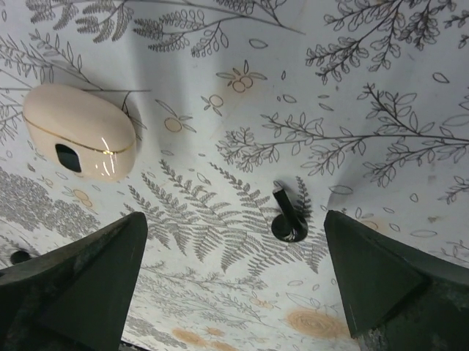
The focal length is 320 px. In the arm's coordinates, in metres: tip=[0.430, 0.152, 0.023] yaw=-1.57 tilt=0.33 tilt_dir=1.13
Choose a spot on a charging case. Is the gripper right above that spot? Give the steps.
Charging case: pixel (82, 131)
Going straight down, the gripper lands at: (247, 189)
Gap right in the image ≈ -0.069 m
Gap up in the image ≈ 0.037 m
Image right, in the arm's axes = (cos(yaw), sin(yaw)) = (cos(-1.57), sin(-1.57)) = (0.001, -1.000)
Image up, in the arm's axes = (-sin(yaw), cos(yaw)) = (1.000, 0.001)
Move = gap right · image right + gap up · image up = -0.069 · (0.001, -1.000) + 0.037 · (1.000, 0.001) = (0.037, 0.069) m
Target = tip + move = (0.430, 0.152) + (0.037, 0.069) = (0.467, 0.221) m
Length of the move = √(0.037² + 0.069²) = 0.078 m
Lined up (within 0.02 m)? 0.078 ≥ 0.02, so no
